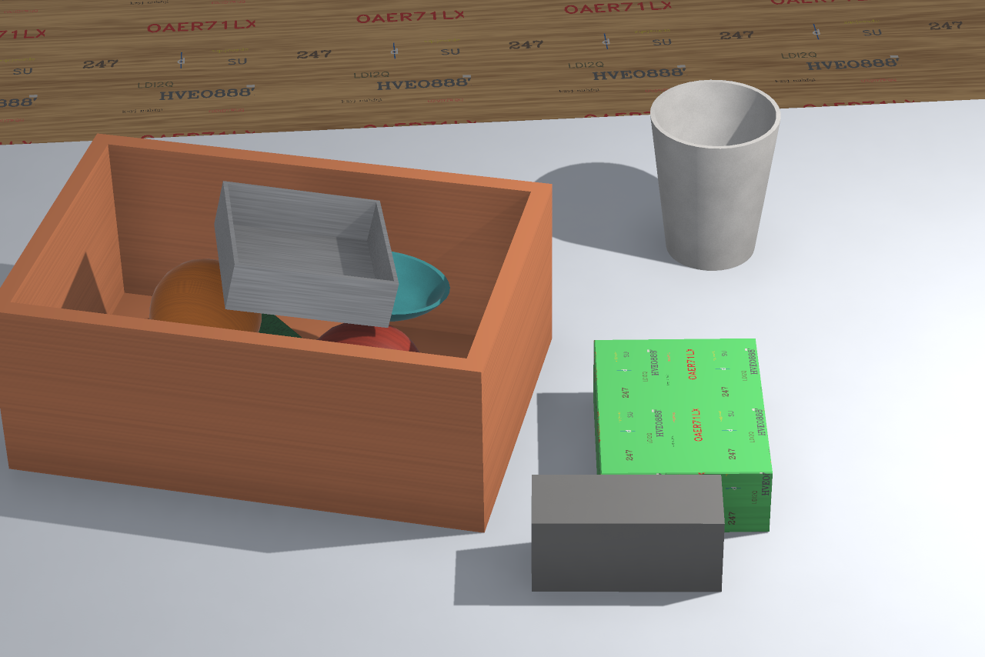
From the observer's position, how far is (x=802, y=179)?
1.985m

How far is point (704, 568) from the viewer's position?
63.92 inches

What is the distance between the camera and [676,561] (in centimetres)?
162.1

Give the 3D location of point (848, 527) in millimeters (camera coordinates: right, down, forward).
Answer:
(212, 119, 1680)

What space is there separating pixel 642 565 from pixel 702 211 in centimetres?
32.5

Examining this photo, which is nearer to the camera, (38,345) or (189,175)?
(38,345)

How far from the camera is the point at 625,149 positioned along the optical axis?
2.020 meters

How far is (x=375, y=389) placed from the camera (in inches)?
64.32

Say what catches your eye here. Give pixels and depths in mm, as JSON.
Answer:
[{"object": "tray", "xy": [305, 255], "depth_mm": 1746}, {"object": "box", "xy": [686, 418], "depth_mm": 1692}]

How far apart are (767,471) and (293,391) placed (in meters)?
0.281

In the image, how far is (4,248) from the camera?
1930 millimetres

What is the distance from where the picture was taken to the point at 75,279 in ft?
5.838

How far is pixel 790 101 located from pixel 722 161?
192.8 cm

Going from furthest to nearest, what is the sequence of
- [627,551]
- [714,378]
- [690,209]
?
1. [690,209]
2. [714,378]
3. [627,551]

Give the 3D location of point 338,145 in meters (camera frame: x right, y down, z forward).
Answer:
(-0.111, -0.132, 2.030)

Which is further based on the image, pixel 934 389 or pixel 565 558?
pixel 934 389

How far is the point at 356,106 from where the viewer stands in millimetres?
3740

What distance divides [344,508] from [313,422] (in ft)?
0.212
